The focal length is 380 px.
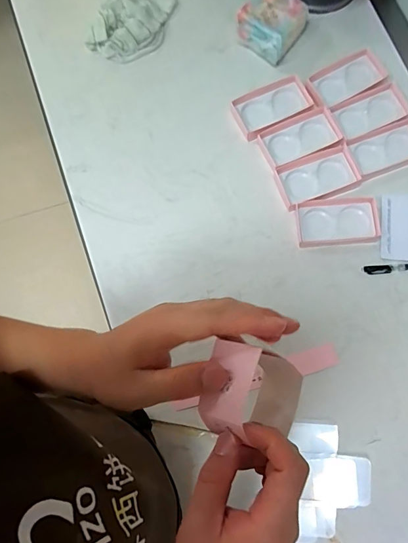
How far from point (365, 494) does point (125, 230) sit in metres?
0.612

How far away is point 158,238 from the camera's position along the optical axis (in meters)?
0.727

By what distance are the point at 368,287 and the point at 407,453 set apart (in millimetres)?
288

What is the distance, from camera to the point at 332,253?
2.238 ft

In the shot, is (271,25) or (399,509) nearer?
(399,509)

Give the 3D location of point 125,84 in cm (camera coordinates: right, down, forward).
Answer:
(-15.0, -36.5, 85.9)

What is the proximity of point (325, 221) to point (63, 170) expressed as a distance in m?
0.512

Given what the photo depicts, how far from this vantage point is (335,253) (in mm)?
682

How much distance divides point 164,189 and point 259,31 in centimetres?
36.6

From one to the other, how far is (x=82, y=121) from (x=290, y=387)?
722mm

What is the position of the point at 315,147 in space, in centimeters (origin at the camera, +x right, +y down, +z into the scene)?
(22.0, -23.5, 76.8)

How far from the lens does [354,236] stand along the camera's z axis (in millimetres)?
687

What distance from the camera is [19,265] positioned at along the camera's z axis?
1.793 meters

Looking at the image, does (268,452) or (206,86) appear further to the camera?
(206,86)

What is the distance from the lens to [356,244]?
68.3 centimetres

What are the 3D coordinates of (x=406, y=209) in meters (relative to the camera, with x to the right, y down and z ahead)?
(0.379, -0.114, 0.698)

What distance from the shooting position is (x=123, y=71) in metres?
0.876

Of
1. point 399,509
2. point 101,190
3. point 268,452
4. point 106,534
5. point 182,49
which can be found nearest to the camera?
point 268,452

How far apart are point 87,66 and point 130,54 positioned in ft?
0.302

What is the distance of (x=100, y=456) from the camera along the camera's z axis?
31.9cm

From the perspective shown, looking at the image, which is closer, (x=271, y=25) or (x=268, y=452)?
(x=268, y=452)

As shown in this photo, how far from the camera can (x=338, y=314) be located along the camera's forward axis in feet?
2.085

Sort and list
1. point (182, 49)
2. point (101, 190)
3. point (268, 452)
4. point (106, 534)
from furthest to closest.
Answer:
point (182, 49) > point (101, 190) > point (106, 534) > point (268, 452)
